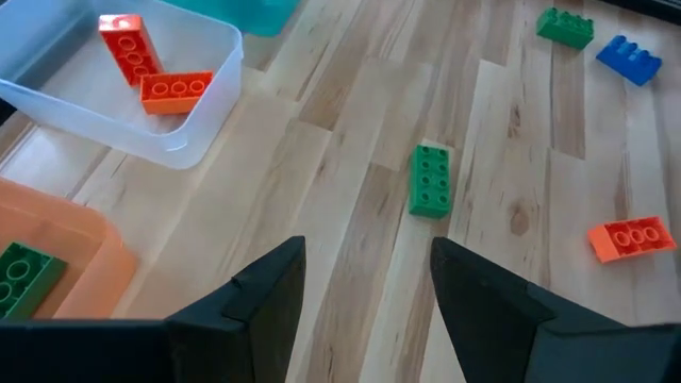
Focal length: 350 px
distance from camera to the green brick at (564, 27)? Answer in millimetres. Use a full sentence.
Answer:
The green brick at (564, 27) sits 424 mm from the camera.
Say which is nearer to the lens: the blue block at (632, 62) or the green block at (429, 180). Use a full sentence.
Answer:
Comparing the blue block at (632, 62) and the green block at (429, 180), the smaller distance from the camera belongs to the green block.
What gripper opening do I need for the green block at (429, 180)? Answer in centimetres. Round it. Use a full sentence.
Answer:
The width of the green block at (429, 180) is 3 cm.
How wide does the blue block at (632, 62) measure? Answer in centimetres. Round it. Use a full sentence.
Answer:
The blue block at (632, 62) is approximately 4 cm in width.
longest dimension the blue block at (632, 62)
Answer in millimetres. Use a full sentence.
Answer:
Physically, the blue block at (632, 62) is about 63 mm in length.
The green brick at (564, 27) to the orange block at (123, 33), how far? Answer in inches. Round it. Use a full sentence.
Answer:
A straight line from the green brick at (564, 27) to the orange block at (123, 33) would be 19 in long.
